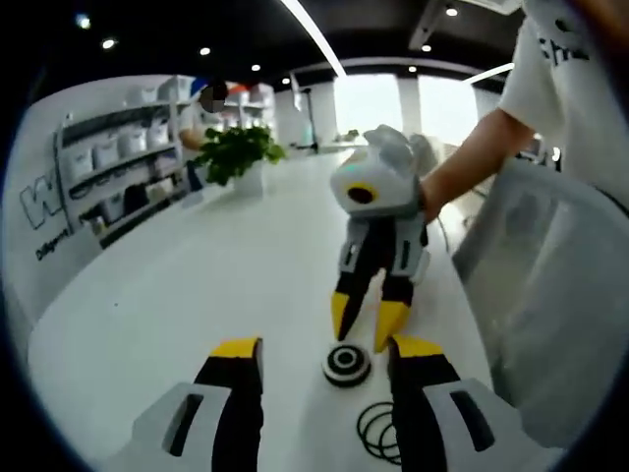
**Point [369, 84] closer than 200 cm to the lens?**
No

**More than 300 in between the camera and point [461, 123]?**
No

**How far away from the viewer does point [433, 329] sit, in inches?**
7.3 in

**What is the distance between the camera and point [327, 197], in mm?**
618 mm

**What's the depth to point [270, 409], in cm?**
13.4 cm

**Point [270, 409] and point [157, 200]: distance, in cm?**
247.5 cm

